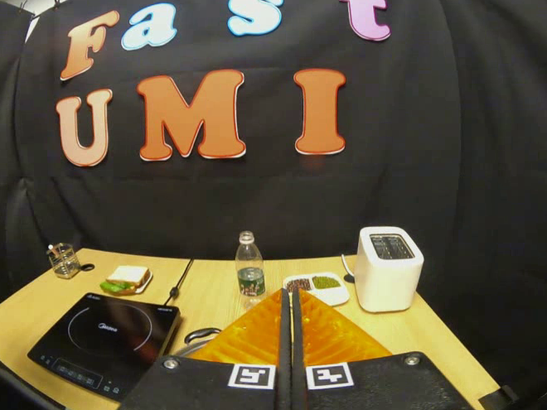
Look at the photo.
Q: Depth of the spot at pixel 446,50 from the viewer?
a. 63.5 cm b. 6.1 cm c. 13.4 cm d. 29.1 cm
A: a
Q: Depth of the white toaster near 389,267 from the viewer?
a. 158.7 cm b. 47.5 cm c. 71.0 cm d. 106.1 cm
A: b
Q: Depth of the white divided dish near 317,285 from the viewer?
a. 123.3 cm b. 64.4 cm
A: b
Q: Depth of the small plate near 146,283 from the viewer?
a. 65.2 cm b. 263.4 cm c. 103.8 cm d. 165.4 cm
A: a
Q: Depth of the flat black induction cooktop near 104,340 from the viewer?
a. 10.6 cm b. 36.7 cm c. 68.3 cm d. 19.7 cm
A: b
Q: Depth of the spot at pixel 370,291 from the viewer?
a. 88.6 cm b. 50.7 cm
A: b
